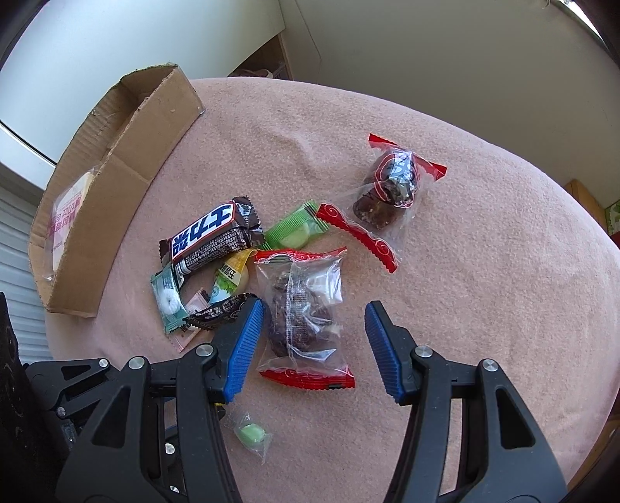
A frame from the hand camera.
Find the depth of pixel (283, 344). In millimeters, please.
117 mm
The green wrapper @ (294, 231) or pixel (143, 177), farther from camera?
pixel (143, 177)
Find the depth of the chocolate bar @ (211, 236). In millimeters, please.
139 mm
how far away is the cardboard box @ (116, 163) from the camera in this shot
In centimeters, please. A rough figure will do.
13 cm
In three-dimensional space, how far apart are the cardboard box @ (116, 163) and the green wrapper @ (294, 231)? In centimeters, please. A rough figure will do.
16 cm
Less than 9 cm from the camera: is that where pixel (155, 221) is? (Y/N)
N
